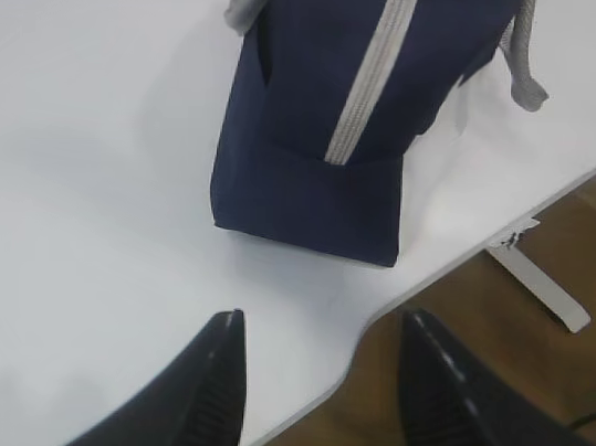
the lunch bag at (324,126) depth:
12.0 inches.
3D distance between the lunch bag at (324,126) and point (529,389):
39.6 inches.
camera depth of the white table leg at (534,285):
48.7 inches.
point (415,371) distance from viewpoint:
4.1 inches.
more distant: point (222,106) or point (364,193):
Point (222,106).
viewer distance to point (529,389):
43.8 inches.
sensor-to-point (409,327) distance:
4.3 inches.
